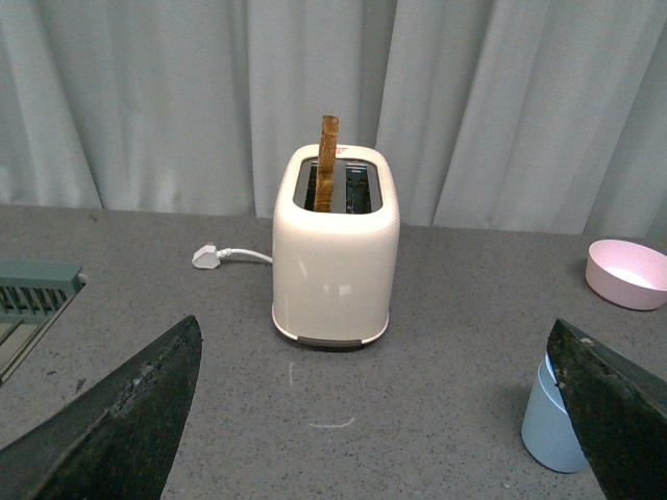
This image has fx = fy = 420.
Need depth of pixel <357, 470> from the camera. 361 millimetres
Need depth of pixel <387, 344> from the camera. 486 millimetres
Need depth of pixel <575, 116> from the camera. 608 millimetres
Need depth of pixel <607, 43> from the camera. 557 millimetres
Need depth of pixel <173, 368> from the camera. 83 millimetres
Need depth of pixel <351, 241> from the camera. 392 millimetres
